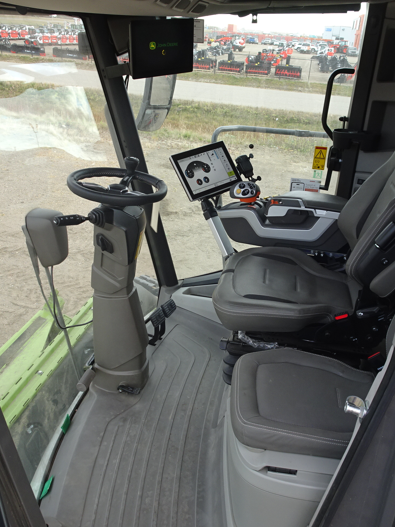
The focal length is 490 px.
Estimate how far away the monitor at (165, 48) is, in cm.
206.7
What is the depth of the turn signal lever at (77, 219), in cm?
179.0
